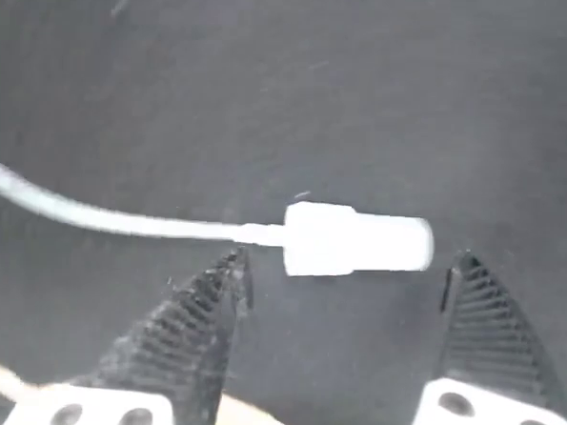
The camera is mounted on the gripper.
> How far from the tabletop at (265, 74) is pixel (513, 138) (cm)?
8.5 cm
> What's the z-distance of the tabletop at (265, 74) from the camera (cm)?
13.6 cm
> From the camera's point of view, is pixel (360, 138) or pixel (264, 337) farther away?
pixel (264, 337)
